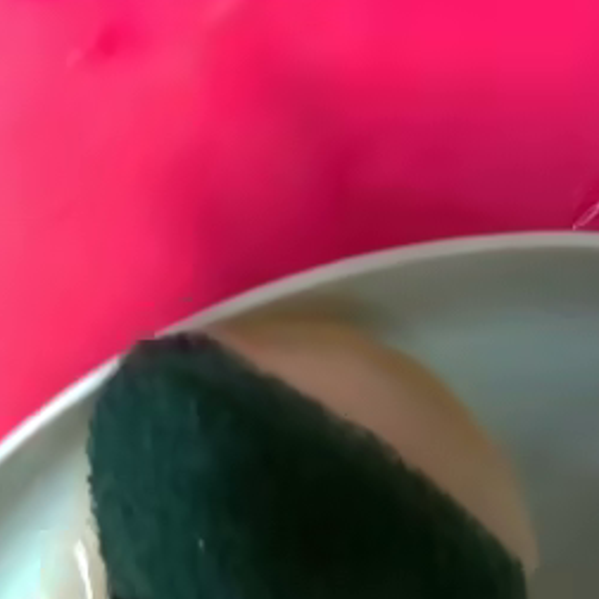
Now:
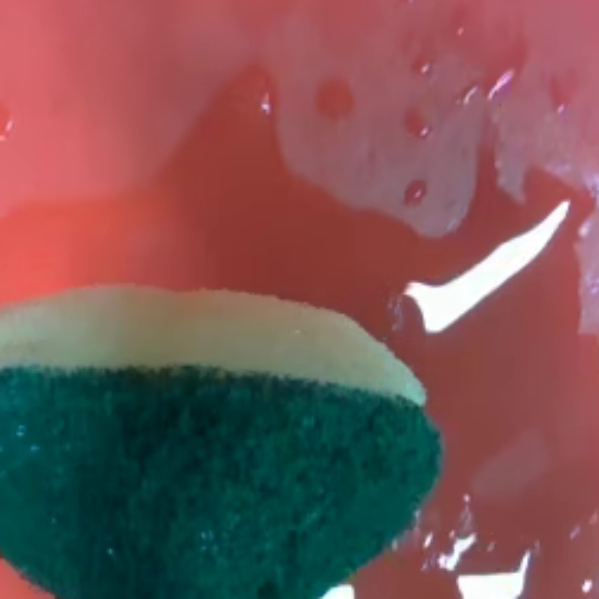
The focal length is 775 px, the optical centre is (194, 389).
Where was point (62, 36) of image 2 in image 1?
[469, 78]
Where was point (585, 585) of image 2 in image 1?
out of view
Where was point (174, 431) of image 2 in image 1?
moved
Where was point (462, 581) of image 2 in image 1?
out of view
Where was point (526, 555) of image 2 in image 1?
out of view
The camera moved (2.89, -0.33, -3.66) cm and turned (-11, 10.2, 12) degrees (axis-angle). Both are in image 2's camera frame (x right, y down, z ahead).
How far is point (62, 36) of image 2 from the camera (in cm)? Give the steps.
Same point in image 1: (469, 78)
Lens distortion: small
With the camera's turn undone = (469, 78) rotated by (11, -10.2, -12) degrees = (253, -135)
Parallax in x = 253 − 62 = 191 px
Pixels from centre = 253 − 194 = 59 px
Depth = (focal length × move right − pixels from centre × move ahead) ÷ parallax = (775 × 2.89 − 59 × (-3.66)) ÷ 191 = (2239.75 − (-215.94)) ÷ 191 = 2455.69 ÷ 191 = 12.9 cm
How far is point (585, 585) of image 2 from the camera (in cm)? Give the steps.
Same point in image 1: out of view, so can't triangulate
Estimated depth ≈ 21.8 cm
